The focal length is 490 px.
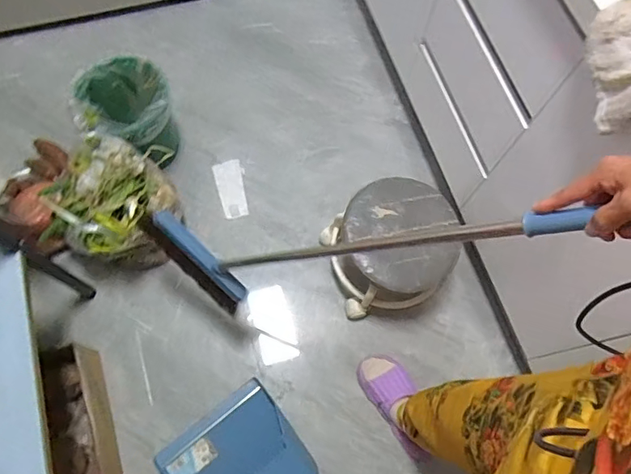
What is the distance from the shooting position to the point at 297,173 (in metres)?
1.456

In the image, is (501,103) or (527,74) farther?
(501,103)

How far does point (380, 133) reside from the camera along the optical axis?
59.63 inches

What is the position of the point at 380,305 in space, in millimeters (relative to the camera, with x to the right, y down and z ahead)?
(165, 174, 1231)

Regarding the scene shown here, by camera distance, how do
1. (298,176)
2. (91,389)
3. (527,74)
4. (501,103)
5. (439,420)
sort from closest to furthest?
(439,420)
(527,74)
(501,103)
(91,389)
(298,176)

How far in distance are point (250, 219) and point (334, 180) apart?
0.279m

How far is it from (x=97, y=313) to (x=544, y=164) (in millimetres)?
1106

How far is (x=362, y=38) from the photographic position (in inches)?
64.05

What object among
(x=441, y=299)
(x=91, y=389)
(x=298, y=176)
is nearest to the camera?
(x=91, y=389)

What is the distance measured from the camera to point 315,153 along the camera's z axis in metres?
1.488

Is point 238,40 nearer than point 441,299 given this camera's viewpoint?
No

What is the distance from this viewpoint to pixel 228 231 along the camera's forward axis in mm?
1366

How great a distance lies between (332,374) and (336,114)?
800mm

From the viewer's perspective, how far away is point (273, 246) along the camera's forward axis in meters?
1.341

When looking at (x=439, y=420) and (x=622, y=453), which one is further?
(x=439, y=420)

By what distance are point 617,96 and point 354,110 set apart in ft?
3.167

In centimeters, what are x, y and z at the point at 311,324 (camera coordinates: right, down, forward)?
(-0.9, 22.9, 127.6)

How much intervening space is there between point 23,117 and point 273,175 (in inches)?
31.64

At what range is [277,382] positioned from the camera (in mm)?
1217

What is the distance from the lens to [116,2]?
5.900ft

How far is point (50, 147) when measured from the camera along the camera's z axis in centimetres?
140.7

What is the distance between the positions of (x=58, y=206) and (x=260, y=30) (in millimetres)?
902

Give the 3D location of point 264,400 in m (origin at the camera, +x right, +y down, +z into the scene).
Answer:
(-0.112, 0.356, 1.063)
